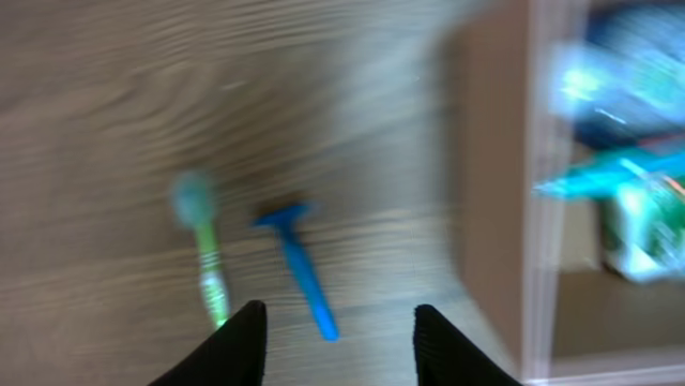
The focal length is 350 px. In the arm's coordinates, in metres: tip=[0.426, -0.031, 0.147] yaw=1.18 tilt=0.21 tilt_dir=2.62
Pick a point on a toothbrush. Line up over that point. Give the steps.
Toothbrush: pixel (194, 202)
Going straight down, the gripper lands at: (338, 187)
Gap right in the picture: about -0.098 m
Gap up in the picture: about -0.007 m
Picture right, in the arm's axes = (cos(yaw), sin(yaw)) = (cos(1.18), sin(1.18)) = (0.381, 0.925)
Picture up, in the arm's axes = (-sin(yaw), cos(yaw)) = (-0.925, 0.381)
Move = gap right * picture right + gap up * picture up = -0.098 * (0.381, 0.925) + (-0.007) * (-0.925, 0.381) = (-0.031, -0.093) m
New position = tip + move = (0.426, -0.031) + (-0.031, -0.093) = (0.395, -0.124) m
Length of the move = sqrt((-0.031)^2 + (-0.093)^2) = 0.098 m
Already lined up (within 0.02 m)? 0.098 >= 0.02, so no
